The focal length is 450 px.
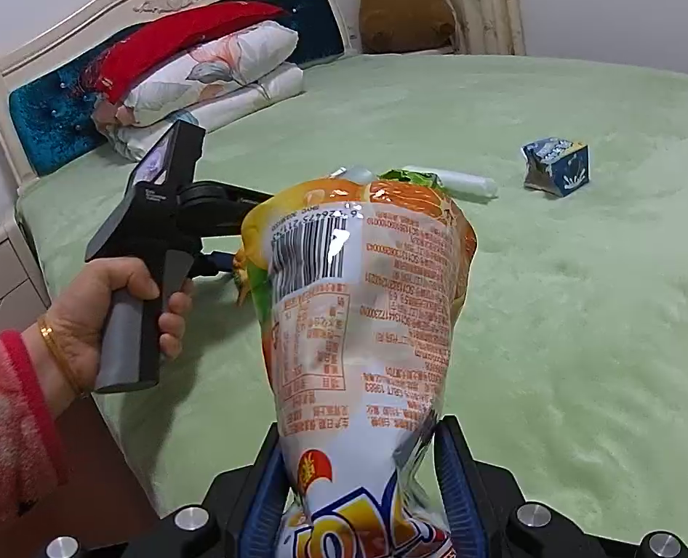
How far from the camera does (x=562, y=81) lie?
0.990 meters

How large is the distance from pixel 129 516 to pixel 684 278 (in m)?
1.013

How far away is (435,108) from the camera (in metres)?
0.895

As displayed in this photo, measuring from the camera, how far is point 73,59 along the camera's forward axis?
1377mm

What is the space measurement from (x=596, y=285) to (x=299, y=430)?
0.289 m

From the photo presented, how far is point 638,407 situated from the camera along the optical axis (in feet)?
0.670

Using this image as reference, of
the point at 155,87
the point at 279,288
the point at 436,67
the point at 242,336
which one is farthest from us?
the point at 436,67

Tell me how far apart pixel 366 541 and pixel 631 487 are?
0.558 ft

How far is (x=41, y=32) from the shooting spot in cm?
131.4

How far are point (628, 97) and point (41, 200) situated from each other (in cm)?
163.8

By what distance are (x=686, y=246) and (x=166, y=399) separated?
45.5 centimetres

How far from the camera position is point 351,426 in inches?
3.59

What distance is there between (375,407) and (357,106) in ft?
3.546

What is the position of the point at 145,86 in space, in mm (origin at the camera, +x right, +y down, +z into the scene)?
(-580, -573, 1136)

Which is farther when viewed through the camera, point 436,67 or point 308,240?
point 436,67

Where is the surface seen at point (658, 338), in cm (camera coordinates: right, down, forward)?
(20.6, 3.4, 24.0)

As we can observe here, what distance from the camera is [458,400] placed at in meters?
0.240

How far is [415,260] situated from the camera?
110 mm

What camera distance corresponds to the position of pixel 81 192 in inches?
42.17

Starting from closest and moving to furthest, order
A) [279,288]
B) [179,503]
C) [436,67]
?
[279,288] < [179,503] < [436,67]

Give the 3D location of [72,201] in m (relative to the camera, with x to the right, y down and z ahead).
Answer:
(-0.711, -0.219, 1.011)

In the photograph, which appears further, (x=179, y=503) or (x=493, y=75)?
(x=493, y=75)

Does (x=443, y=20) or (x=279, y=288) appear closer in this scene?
(x=279, y=288)
